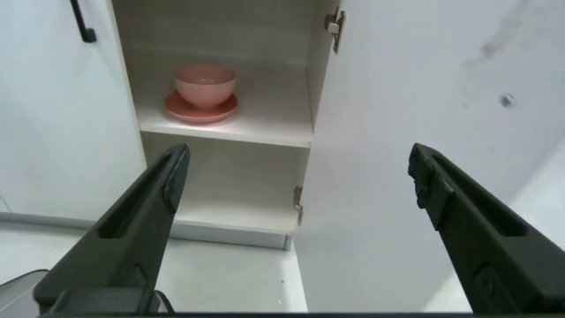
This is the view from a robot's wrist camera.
camera depth of the bowl at pixel <205, 86>:
61.3 centimeters
camera-to-pixel <270, 26> distance:
91.5 centimeters
pixel <101, 38> camera range:
46.7 centimeters
pixel <440, 108> observed depth:
24.8 centimeters
farther object (pixel <109, 289> | pixel <247, 98>):
Pixel <247, 98>
farther from viewpoint pixel <444, 105> vs pixel <342, 305>:
Pixel <342, 305>
